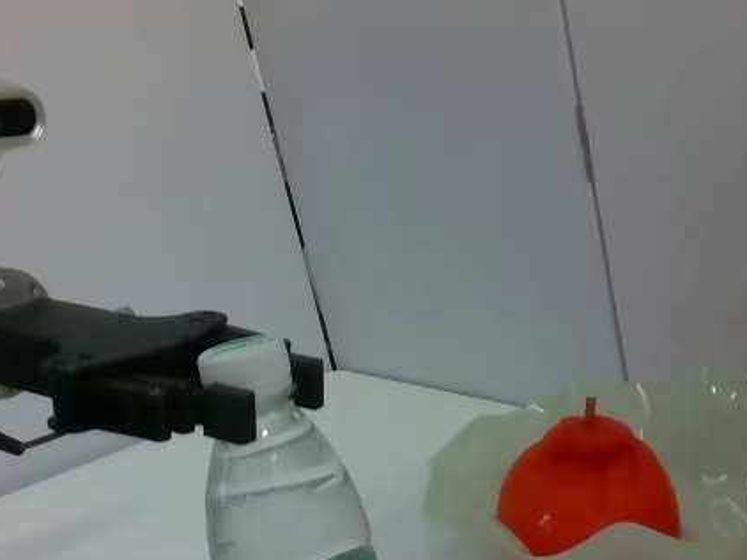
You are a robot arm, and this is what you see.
### Which side of centre would the fruit plate at pixel (714, 422) appear on in a copy of this photo wrongly mirrored left-to-right twice, left or right? Answer in JSON.
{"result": "right"}

### Suppose the photo is turned upside down. Does the white cap at pixel (254, 364) end up nearer the top than the bottle at pixel (289, 528)? Answer in JSON.
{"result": "no"}

